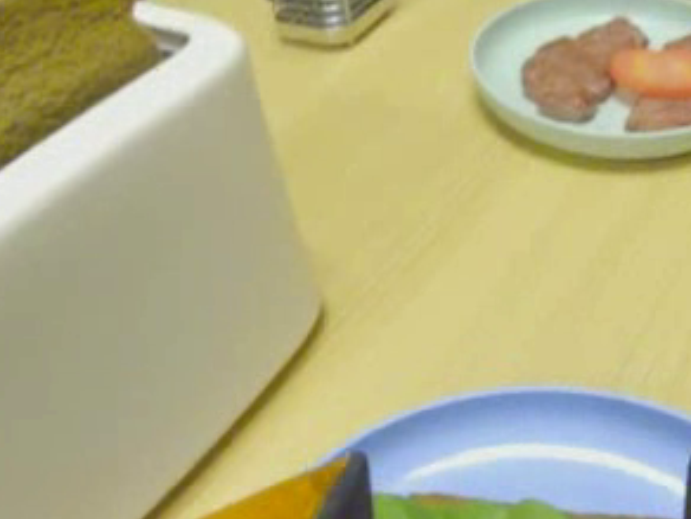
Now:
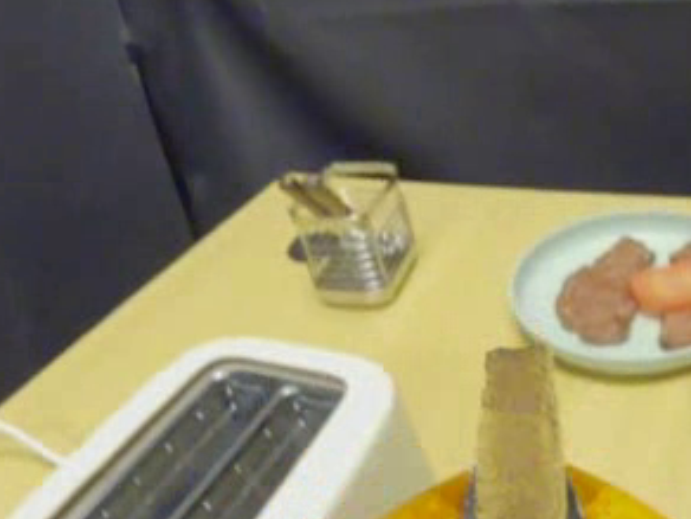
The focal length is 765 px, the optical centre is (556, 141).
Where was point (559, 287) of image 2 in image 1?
[531, 52]
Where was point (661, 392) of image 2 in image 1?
[613, 183]
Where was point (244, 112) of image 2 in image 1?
out of view
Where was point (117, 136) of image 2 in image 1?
out of view
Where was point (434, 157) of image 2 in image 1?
out of view
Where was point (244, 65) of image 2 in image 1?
out of view
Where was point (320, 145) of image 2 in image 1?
out of view
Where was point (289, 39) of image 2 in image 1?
out of view
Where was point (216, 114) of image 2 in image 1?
out of view
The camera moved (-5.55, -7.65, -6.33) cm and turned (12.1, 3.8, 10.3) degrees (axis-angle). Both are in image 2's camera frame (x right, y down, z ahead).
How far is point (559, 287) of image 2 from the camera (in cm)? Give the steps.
In image 1: (531, 52)
Lens distortion: too large to triangulate
Depth: about 59.4 cm
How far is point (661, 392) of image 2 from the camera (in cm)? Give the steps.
In image 1: (613, 183)
Lens distortion: too large to triangulate
Depth: about 48.8 cm
